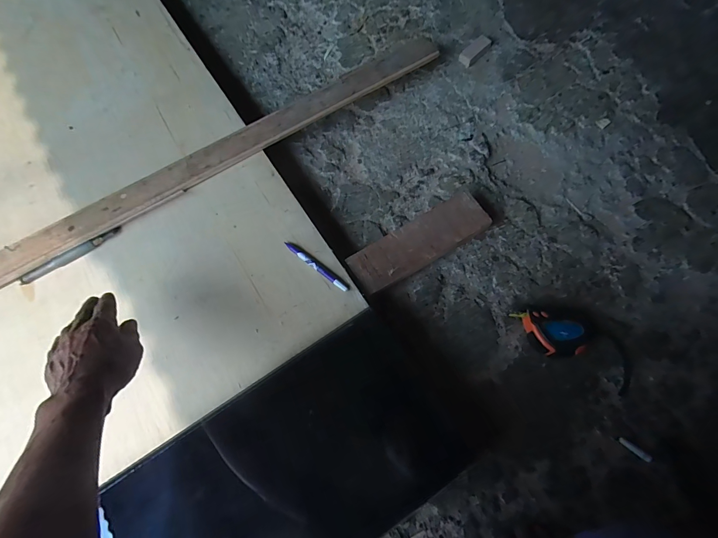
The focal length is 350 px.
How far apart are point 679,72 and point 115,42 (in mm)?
1169

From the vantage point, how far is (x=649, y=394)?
0.511 metres

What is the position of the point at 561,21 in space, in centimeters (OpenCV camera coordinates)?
(42.3, -51.8, 73.2)

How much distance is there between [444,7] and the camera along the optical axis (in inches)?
30.94

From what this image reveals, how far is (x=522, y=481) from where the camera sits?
482 mm

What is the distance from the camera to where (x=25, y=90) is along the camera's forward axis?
709 millimetres

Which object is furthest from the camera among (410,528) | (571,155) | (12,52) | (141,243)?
(12,52)

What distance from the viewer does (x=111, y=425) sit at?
1.598 feet

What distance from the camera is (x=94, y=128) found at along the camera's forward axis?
0.664 m

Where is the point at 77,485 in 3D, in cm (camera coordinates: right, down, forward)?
(-21.4, 16.4, 26.7)

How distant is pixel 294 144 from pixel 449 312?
17.20 inches

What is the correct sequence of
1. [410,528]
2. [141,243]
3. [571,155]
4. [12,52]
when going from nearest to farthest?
[410,528] → [141,243] → [571,155] → [12,52]

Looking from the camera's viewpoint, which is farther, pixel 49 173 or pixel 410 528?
pixel 49 173

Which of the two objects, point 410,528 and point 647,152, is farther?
point 647,152

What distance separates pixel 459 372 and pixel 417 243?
20.8cm

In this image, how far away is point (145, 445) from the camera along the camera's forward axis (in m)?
0.475

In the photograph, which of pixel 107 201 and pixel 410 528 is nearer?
pixel 410 528

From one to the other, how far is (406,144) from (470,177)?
0.454 feet

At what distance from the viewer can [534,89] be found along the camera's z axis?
689 millimetres

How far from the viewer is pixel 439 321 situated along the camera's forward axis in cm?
55.7

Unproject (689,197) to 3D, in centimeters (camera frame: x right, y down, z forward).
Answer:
(55.7, -12.1, 59.2)

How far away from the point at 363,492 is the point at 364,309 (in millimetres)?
249

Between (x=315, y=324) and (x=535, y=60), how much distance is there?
685 millimetres
